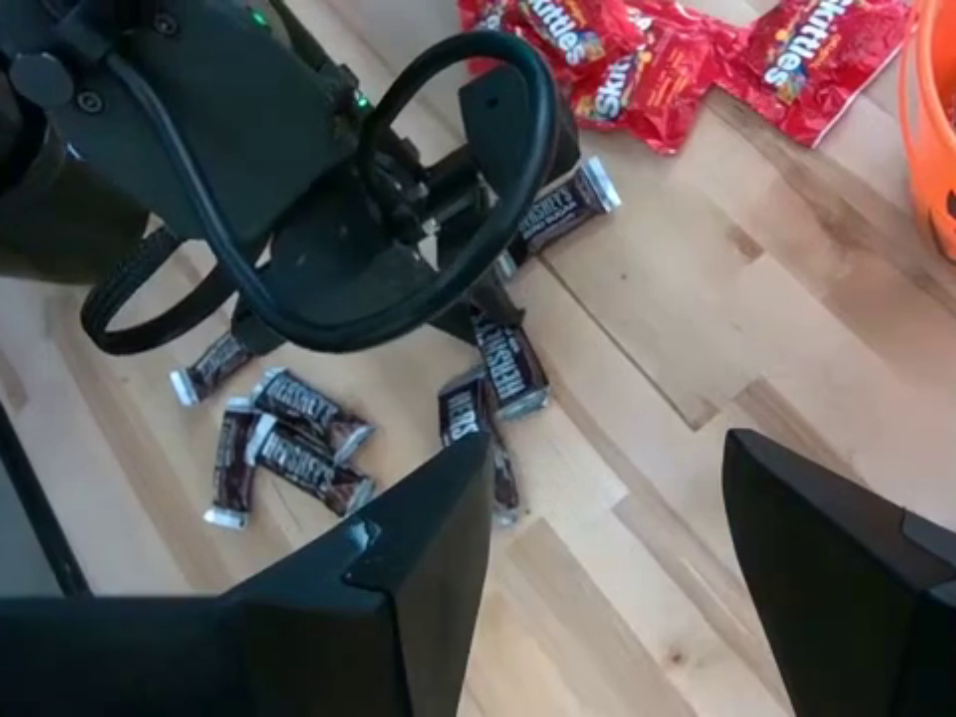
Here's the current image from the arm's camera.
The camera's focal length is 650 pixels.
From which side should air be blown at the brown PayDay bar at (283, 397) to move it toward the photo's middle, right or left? left
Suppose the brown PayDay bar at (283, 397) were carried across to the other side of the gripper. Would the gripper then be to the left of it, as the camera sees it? yes
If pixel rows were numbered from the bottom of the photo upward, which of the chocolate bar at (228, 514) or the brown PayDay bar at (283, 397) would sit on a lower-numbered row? the chocolate bar
